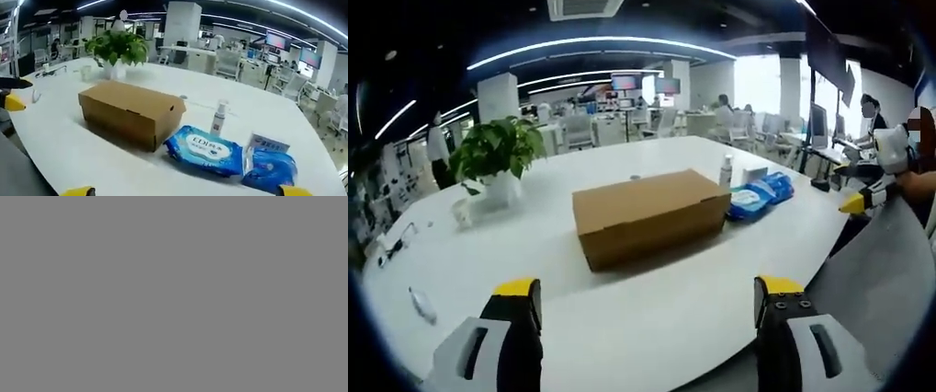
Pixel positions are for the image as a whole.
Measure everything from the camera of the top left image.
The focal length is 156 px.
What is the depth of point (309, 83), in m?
2.65
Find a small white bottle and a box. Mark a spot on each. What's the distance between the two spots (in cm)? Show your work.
Small white bottle: pixel (219, 119), depth: about 39.7 cm
Box: pixel (131, 114), depth: about 34.1 cm
Gap in the image plane: about 21.0 cm
Depth gap = 39.7 - 34.1 = 5.6 cm
Total distance = sqrt(gap in the image plane^2 + depth gap^2) = sqrt(21.0^2 + 5.6^2) = 21.7 cm
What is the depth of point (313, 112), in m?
3.04
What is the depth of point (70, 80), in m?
0.79
